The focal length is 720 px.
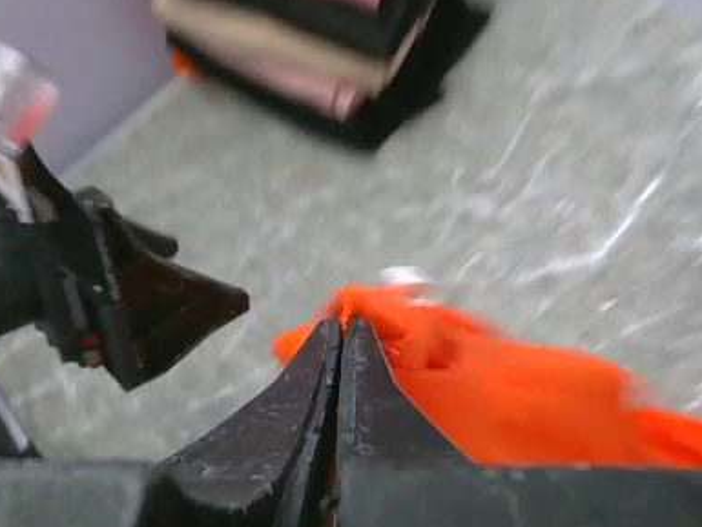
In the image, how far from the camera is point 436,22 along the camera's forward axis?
69.6cm

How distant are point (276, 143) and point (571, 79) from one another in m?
0.292

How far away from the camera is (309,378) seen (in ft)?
0.358

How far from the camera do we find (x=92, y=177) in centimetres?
76.4

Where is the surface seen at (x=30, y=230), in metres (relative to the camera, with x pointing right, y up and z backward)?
(-0.145, 0.015, -0.327)

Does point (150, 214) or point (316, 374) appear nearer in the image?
point (316, 374)

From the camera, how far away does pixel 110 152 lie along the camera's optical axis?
0.775 metres

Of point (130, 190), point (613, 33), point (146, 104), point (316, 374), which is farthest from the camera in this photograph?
point (146, 104)

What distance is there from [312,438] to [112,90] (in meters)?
0.770

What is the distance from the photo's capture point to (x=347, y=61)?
0.635m

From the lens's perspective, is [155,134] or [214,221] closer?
[214,221]

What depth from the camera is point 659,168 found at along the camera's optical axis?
598 mm

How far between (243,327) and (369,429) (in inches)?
21.74

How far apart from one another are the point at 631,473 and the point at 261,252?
637mm

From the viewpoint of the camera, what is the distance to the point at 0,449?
61.5cm

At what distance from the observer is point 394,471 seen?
0.034 meters

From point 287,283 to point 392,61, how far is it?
0.217 metres

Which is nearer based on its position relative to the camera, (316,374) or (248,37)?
(316,374)

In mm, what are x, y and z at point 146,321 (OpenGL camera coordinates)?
(-102, -29, -363)

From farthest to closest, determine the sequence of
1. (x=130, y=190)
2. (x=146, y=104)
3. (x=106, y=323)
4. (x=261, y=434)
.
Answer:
(x=146, y=104)
(x=130, y=190)
(x=106, y=323)
(x=261, y=434)

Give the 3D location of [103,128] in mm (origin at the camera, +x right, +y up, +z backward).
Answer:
(-277, 151, -803)

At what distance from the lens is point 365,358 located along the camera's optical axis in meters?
0.119

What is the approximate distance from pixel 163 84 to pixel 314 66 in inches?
9.97
